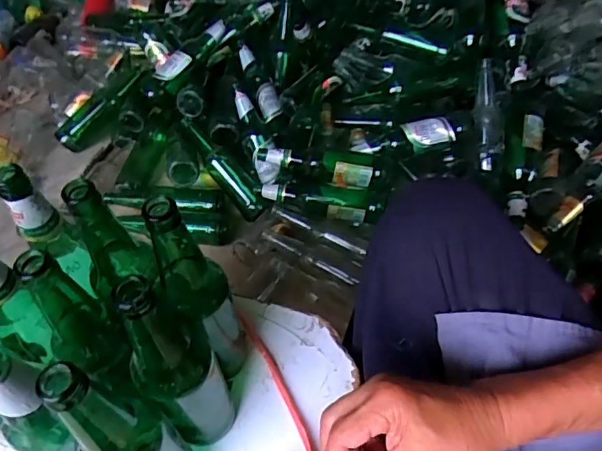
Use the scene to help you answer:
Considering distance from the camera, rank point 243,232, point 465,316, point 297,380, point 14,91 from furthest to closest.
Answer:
point 14,91 > point 243,232 > point 297,380 > point 465,316

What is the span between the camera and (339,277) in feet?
2.973

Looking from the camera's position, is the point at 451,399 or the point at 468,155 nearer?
the point at 451,399

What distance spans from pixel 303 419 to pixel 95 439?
0.782 ft

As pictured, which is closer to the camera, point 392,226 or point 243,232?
point 392,226

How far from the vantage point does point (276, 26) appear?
118.4 cm

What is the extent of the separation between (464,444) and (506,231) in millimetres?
214

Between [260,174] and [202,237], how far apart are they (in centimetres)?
18.9

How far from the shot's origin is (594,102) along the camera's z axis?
0.998 meters

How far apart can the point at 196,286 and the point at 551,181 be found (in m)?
0.748

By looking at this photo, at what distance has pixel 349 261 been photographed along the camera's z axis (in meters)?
0.916

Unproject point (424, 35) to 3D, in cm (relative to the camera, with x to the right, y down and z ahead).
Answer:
(25.2, -39.0, 105.2)

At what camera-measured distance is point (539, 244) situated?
0.904 m

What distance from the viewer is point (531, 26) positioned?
918mm

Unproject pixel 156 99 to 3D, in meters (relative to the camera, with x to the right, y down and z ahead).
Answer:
(-0.327, -0.283, 1.103)

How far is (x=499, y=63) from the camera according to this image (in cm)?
102.5

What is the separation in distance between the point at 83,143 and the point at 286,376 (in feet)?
3.070

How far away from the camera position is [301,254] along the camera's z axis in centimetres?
91.2

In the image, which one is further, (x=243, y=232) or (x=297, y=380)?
(x=243, y=232)

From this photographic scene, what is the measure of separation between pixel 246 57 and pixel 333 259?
19.49 inches

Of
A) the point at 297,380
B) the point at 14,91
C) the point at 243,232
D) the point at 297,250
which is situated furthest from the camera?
the point at 14,91

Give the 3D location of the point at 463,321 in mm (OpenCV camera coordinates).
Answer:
(141, 85, 431)

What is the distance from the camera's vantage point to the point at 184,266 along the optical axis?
1.364ft
